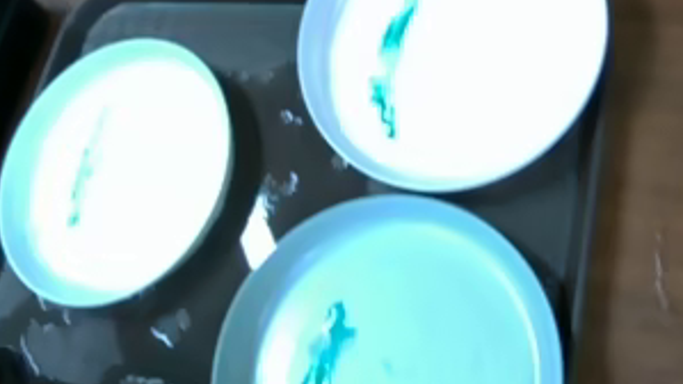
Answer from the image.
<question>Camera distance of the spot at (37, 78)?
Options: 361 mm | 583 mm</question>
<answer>583 mm</answer>
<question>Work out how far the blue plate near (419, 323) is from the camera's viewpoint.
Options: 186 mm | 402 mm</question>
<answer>402 mm</answer>
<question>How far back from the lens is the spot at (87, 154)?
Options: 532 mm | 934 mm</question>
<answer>532 mm</answer>
